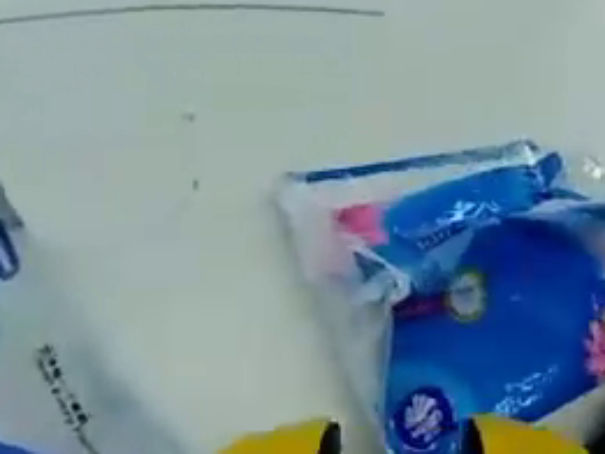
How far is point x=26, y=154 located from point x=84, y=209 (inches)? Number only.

1.4

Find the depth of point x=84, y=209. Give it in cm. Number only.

15.4

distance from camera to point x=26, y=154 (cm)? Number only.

15.9

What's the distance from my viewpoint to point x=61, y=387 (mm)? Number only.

115

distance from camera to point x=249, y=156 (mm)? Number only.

179

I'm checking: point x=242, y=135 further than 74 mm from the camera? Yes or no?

Yes.

